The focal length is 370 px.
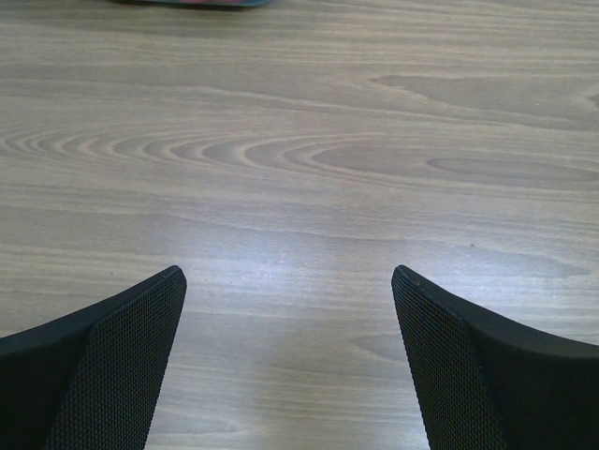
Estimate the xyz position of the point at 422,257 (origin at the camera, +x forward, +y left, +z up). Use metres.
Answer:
(0.288, -0.095, -0.022)

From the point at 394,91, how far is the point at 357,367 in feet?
0.757

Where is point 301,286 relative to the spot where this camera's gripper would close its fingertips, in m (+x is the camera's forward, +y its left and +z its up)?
(0.135, -0.006, -0.025)

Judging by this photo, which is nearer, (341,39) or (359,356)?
(359,356)

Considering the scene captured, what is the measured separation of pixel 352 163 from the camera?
30.4 cm

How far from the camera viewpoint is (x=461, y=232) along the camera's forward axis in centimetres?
29.1

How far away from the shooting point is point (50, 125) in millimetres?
316

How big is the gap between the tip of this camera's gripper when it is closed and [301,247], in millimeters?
142

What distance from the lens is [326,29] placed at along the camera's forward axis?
1.087 ft

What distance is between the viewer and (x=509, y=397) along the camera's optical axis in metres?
0.067

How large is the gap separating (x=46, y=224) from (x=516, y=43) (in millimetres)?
436

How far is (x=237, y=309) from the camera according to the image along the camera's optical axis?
0.281 m

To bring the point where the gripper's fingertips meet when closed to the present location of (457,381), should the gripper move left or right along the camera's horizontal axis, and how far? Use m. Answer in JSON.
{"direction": "right", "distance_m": 0.045}

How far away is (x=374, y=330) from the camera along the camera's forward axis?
0.909ft

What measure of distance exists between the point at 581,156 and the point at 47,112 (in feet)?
1.510

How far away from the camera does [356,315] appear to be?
27.9cm

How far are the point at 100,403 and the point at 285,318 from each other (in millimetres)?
196

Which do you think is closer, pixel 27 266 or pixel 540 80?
pixel 27 266

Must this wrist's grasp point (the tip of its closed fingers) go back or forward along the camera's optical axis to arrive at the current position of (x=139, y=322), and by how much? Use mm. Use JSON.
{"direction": "back", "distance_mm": 40}

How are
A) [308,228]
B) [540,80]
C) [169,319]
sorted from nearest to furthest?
[169,319] < [308,228] < [540,80]

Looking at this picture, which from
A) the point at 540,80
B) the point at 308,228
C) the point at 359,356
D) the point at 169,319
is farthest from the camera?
the point at 540,80

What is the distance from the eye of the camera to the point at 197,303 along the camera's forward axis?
283 millimetres

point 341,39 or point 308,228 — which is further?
point 341,39

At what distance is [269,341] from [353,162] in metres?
0.158

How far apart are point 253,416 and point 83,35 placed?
0.362 m

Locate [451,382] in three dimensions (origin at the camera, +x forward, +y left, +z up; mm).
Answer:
(93, -38, -39)

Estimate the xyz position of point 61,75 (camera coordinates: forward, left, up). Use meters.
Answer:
(0.325, 0.216, 0.138)
